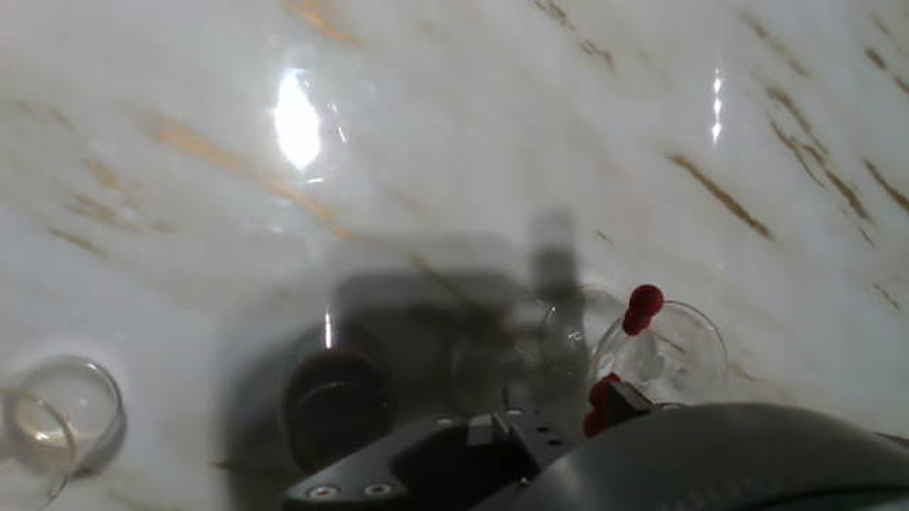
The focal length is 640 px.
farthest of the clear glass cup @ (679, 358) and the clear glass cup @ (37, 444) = The clear glass cup @ (679, 358).
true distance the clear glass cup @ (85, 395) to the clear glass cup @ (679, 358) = 34.8 centimeters.
